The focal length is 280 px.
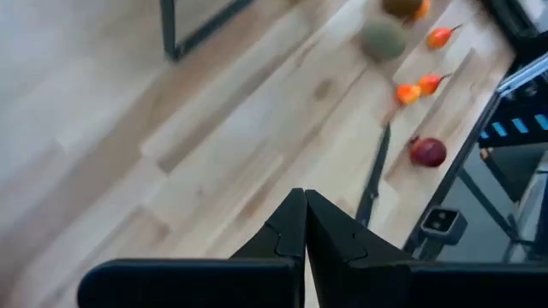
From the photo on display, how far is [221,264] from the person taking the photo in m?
0.034

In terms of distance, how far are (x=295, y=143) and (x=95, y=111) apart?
23.2 cm

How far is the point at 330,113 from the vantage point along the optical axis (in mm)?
391

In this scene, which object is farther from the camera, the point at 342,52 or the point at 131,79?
the point at 342,52

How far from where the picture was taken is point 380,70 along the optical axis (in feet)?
1.410

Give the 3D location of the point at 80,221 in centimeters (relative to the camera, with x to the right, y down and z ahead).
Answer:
(-19.7, 6.6, 27.6)

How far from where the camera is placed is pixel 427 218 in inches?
16.49

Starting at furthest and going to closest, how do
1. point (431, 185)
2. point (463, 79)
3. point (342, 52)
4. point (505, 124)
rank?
point (505, 124) > point (463, 79) > point (431, 185) > point (342, 52)

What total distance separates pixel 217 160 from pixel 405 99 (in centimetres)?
29.7

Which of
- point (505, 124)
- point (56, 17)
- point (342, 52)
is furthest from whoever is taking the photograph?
point (505, 124)

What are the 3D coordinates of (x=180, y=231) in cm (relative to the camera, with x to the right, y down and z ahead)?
(-10.7, 8.4, 30.9)

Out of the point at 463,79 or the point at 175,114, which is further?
the point at 463,79

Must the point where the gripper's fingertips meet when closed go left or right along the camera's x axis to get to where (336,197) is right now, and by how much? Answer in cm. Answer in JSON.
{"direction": "right", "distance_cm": 7.4}

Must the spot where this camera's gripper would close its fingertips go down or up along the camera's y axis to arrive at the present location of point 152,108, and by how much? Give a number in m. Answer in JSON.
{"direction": "up", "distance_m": 0.073}

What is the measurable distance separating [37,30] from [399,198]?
0.492 meters

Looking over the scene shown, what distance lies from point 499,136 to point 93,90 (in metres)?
0.884

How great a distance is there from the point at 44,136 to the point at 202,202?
16.9cm

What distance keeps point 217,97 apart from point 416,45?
1.152 ft

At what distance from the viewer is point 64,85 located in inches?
11.04

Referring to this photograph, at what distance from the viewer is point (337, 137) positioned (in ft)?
1.287

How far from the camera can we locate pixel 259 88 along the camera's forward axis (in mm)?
356

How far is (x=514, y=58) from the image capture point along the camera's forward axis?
0.561 m

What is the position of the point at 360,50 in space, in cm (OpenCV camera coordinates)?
(12.9, -16.1, 41.9)

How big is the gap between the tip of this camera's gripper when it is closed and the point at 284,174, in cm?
25.0

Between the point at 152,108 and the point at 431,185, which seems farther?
the point at 431,185

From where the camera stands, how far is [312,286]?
361 mm

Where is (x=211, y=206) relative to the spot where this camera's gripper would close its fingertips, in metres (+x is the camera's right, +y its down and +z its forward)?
(-0.085, 0.040, 0.214)
